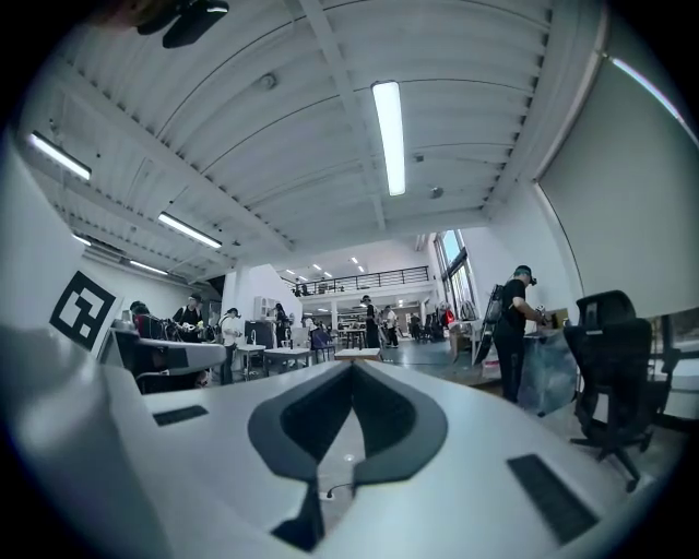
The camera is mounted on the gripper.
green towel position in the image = not in frame
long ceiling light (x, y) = [390, 138]
